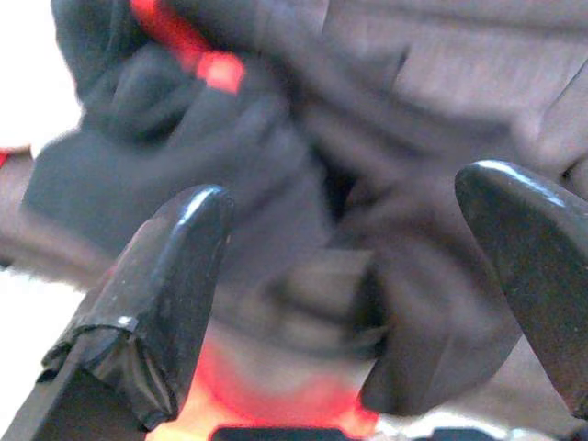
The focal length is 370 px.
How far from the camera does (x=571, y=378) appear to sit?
0.225 feet

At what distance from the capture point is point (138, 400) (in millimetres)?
62

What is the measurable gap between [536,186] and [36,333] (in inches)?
43.67

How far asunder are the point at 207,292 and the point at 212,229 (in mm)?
14

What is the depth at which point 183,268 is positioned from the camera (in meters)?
0.07

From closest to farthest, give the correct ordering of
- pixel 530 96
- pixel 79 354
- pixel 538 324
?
pixel 79 354, pixel 538 324, pixel 530 96

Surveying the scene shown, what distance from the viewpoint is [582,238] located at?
6.6cm

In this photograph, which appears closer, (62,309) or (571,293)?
(571,293)

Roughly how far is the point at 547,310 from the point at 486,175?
3.4 centimetres

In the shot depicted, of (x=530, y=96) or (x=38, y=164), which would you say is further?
(x=530, y=96)

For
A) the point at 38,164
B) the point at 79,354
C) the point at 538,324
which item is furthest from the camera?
the point at 38,164

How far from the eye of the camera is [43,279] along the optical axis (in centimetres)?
102.6

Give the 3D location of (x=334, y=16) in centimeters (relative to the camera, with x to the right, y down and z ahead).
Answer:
(10.3, -50.7, 91.6)

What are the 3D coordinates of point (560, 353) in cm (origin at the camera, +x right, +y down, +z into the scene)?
(5.2, 2.6, 7.1)

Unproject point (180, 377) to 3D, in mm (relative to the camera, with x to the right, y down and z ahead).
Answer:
(-21, 30, 70)

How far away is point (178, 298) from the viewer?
66 millimetres

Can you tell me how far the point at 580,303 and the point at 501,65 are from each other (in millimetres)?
986

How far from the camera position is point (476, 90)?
2.896ft

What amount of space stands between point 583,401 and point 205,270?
76 millimetres

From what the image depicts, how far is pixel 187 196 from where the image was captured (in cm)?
8.6

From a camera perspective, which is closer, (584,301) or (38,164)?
(584,301)

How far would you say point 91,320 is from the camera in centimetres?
5.7
